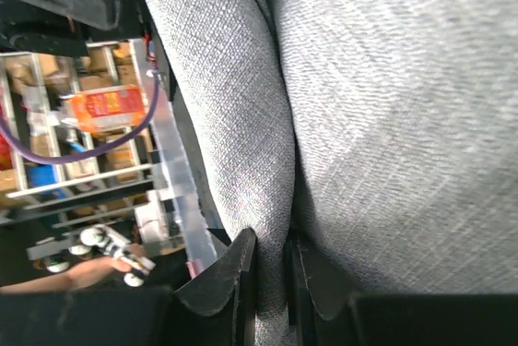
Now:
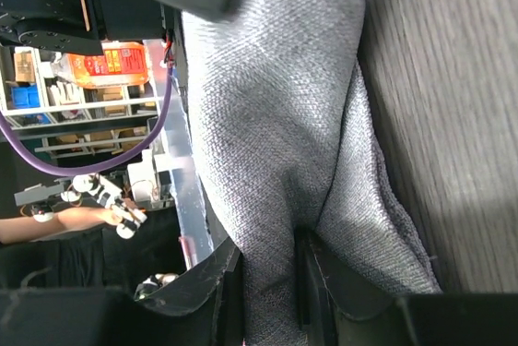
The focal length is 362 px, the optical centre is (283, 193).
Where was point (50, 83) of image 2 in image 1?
[64, 158]
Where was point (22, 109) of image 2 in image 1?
[40, 187]
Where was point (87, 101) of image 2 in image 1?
[100, 171]
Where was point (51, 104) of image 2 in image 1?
[66, 179]
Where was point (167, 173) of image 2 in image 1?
[171, 201]
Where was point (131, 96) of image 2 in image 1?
[141, 162]
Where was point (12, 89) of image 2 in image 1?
[30, 169]
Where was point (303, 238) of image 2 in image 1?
moved
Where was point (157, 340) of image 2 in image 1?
on the gripper
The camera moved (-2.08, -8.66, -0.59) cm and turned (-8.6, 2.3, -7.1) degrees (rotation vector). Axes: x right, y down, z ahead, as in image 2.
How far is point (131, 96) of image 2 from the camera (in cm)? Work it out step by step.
Match in image 1: (141, 162)
Lens distortion: small
With the camera's turn undone = (141, 162) rotated by (8.6, -2.3, 7.1) degrees = (128, 86)
Shift in y = 86 - 96 = -10 px
Pixels from centre = 86 - 193 = -107 px
Depth = (focal length * move down - pixels from centre * move ahead) / shift = (362 * (-8.66) - (-107) * (-0.59)) / (-10) = (-3134.92 - 63.13) / (-10) = -3198.05 / (-10) = 319.8 cm
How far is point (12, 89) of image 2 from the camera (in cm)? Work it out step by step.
Match in image 1: (30, 169)
Lens distortion: small
With the camera's turn undone = (30, 169) rotated by (8.6, -2.3, 7.1) degrees = (9, 78)
Shift in y = 78 - 89 = -11 px
Pixels from centre = 78 - 193 = -115 px
Depth = (focal length * move down - pixels from centre * move ahead) / shift = (362 * (-8.66) - (-115) * (-0.59)) / (-11) = (-3134.92 - 67.85) / (-11) = -3202.77 / (-11) = 291.2 cm
